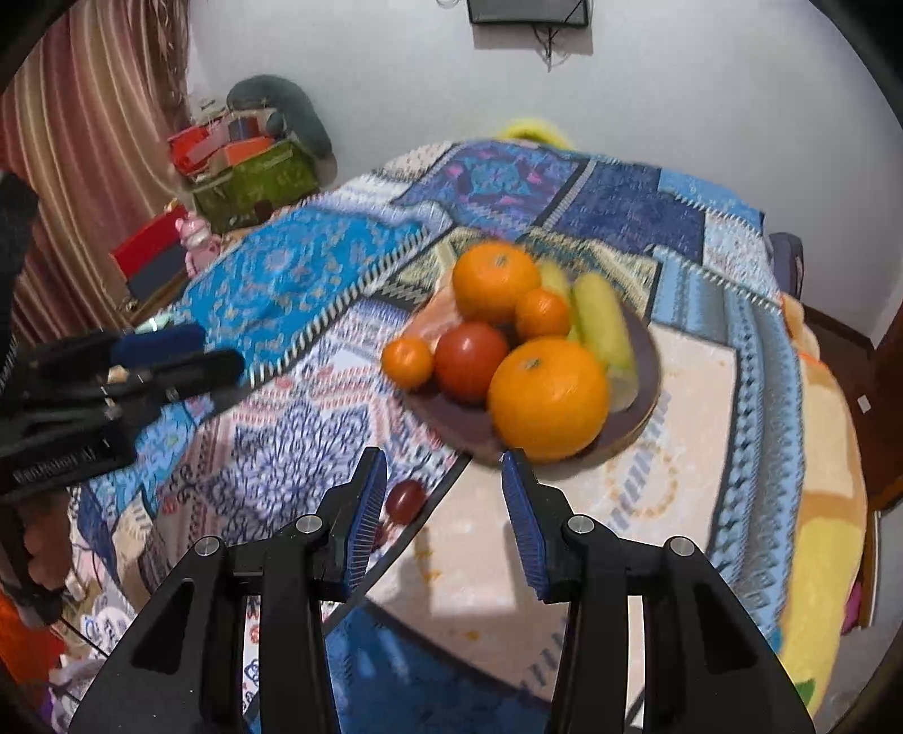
- If this picture were rotated 180 degrees, would the small dark red oval fruit seen at (406, 498) end up to the left or right of the big orange seen at (547, 403)?
- right
- Of the big orange seen at (547, 403) or the small dark red oval fruit seen at (406, 498), which one would someone be wrong to call the one on the right in this photo?
- the small dark red oval fruit
